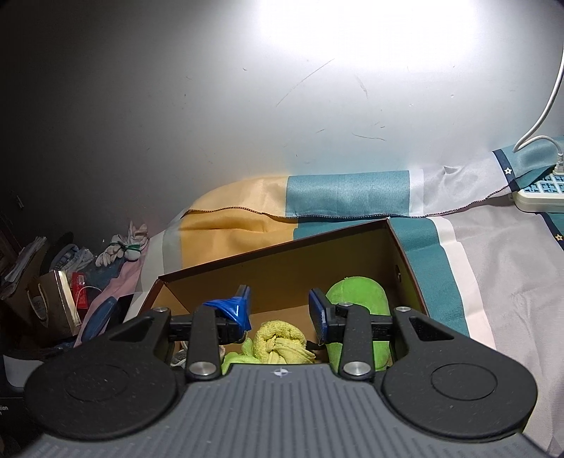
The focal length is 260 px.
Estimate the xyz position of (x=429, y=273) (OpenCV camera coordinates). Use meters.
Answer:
(0.199, 0.061, 0.314)

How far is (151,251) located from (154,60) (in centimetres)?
41.4

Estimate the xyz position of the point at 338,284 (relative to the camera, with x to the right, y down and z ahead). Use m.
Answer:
(0.061, 0.061, 0.278)

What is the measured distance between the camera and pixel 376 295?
0.828 ft

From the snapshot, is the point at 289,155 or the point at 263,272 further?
the point at 289,155

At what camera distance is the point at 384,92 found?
39.2 centimetres

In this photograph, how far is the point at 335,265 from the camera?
31.8 centimetres

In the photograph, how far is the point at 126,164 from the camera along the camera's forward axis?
608 millimetres

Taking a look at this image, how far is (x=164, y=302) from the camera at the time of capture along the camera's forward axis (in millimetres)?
344

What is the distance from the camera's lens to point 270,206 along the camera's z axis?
0.512 metres

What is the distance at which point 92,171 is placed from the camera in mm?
654

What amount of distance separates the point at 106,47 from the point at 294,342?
0.739 metres

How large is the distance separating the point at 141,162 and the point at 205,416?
0.686 metres

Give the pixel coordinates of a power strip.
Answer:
(539,194)

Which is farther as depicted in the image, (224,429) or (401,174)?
(401,174)

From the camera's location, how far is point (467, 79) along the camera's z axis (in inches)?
12.82

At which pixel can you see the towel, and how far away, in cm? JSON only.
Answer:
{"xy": [279, 342], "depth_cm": 27.6}

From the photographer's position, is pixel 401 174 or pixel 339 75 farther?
pixel 401 174

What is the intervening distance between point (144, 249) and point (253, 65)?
60.8cm
